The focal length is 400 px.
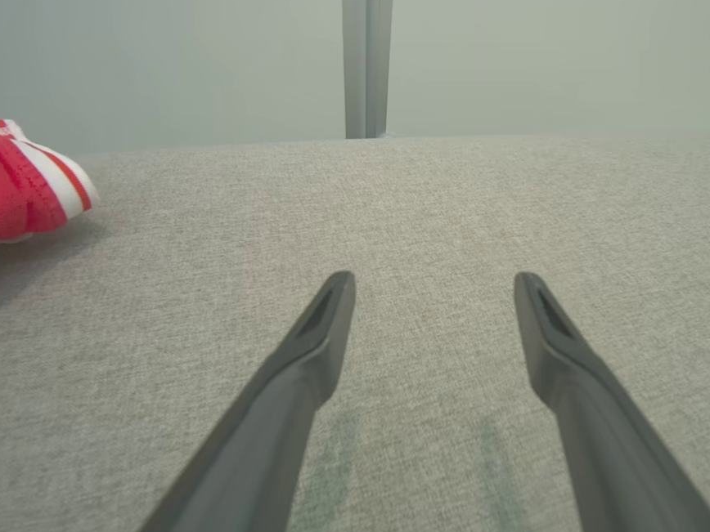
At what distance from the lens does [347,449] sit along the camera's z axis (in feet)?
0.41

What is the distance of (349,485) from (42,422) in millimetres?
95

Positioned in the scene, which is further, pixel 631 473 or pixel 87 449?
pixel 87 449

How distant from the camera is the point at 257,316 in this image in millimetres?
165

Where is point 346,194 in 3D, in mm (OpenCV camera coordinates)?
(-4, -42, 239)

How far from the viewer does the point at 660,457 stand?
55 millimetres

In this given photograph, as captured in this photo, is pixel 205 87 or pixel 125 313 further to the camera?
pixel 205 87

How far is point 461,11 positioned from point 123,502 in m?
0.66

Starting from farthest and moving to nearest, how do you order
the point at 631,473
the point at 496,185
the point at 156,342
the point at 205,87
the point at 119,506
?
the point at 205,87, the point at 496,185, the point at 156,342, the point at 119,506, the point at 631,473

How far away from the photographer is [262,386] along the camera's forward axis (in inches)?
3.08

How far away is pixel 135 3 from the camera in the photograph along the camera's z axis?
467 mm

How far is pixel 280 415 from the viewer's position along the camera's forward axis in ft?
0.24

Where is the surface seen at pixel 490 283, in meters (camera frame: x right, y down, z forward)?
(0.063, 0.008, 0.179)

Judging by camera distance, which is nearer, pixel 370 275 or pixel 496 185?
pixel 370 275

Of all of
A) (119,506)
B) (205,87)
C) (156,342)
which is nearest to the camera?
(119,506)

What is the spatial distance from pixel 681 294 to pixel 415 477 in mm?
160

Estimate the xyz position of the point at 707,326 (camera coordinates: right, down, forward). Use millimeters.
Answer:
(160, 28, 156)

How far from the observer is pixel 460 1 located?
0.55 metres

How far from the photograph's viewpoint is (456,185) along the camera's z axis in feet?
0.82

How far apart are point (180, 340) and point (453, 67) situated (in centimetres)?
60.9

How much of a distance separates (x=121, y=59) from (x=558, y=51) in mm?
622

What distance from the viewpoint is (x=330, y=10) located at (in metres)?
0.53

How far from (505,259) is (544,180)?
0.11 meters
